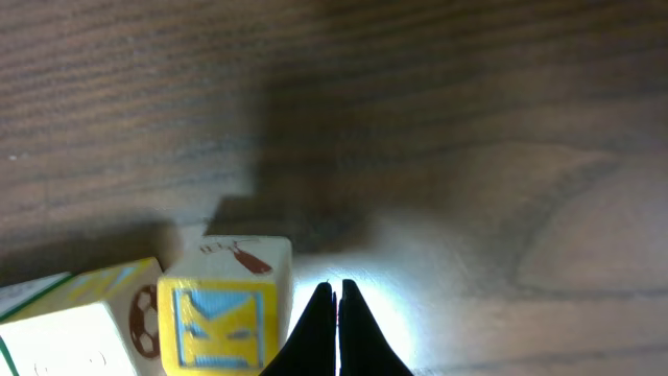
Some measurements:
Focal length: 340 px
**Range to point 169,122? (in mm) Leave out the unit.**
104

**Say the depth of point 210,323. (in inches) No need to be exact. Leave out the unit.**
3

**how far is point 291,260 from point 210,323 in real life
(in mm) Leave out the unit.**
33

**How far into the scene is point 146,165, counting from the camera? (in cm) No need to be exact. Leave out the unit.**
11

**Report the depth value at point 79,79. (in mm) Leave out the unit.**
102

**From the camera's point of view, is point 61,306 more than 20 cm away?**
no

